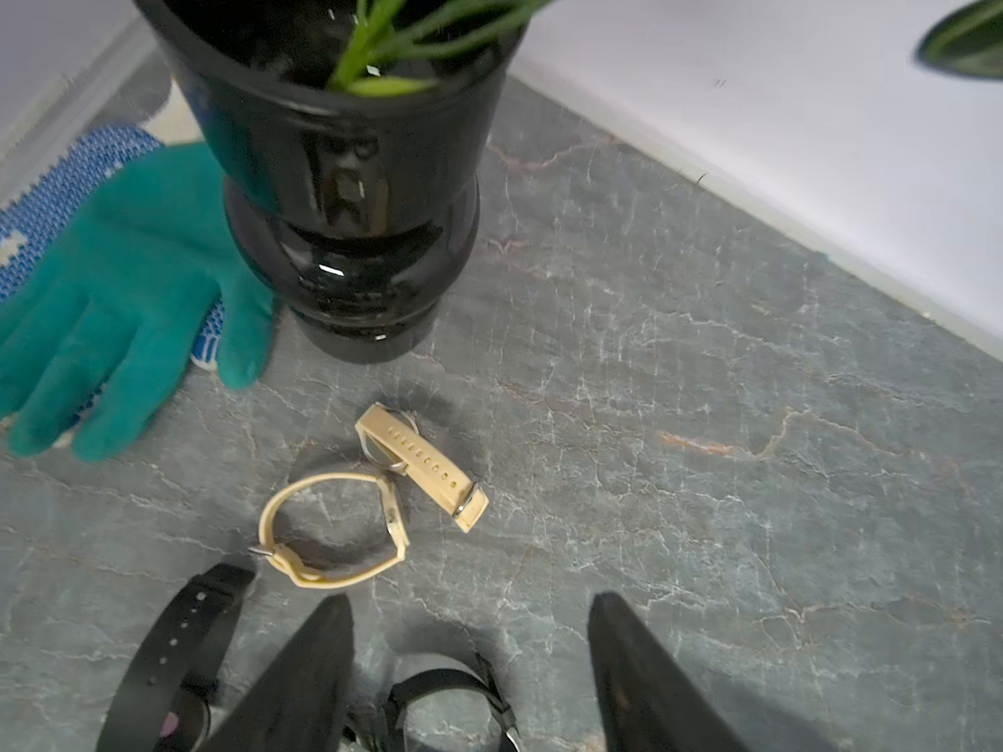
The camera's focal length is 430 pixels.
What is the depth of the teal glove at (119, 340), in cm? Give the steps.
Physical size ≈ 10.0 cm
Opposite edges: (64, 231), (156, 411)
Size in pixels = √((156 - 64)² + (411 - 231)²) = 202 px
Distance from the camera = focal length · physical size / size in pixels = 430 · 10.0 / 202 = 21.3 cm
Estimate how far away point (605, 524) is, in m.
0.261
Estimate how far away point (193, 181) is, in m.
0.239
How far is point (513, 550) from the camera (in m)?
0.248
